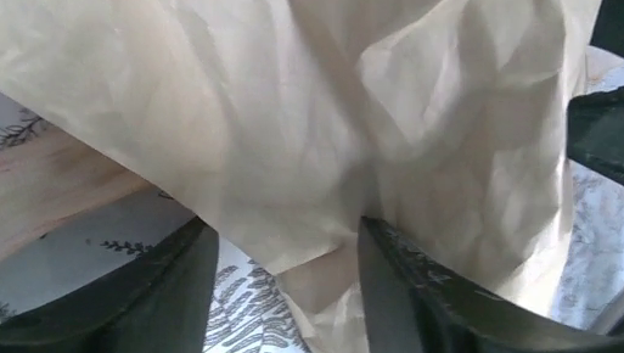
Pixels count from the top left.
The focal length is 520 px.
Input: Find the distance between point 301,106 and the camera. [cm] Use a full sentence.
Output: The depth of point 301,106 is 13cm.
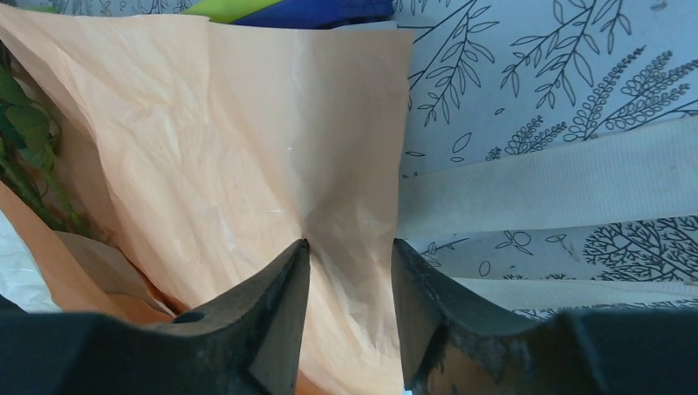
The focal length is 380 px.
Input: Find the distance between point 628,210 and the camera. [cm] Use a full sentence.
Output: The depth of point 628,210 is 11cm.
